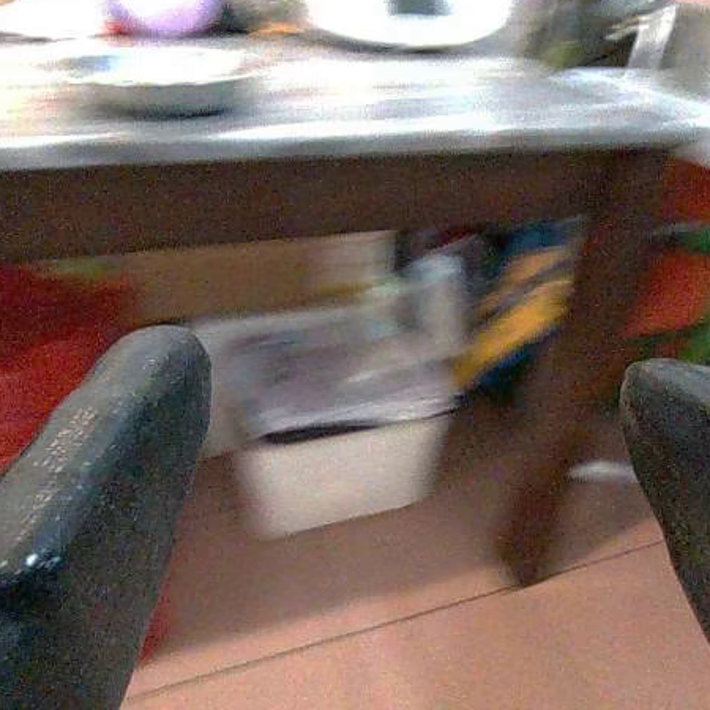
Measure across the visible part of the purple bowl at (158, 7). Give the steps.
Physical size ≈ 15.4 cm
Opposite edges: (108, 7), (221, 7)
Size in the image = 221 - 108 = 113 px
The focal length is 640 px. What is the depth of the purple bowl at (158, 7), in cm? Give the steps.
Depth = focal length * physical size / size in the image = 640 * 15.4 / 113 = 87.2 cm
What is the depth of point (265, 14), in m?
1.019
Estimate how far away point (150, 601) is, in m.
0.077
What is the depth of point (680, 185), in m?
0.646
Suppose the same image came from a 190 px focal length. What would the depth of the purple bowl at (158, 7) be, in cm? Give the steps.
Depth = focal length * physical size / size in the image = 190 * 15.4 / 113 = 25.9 cm
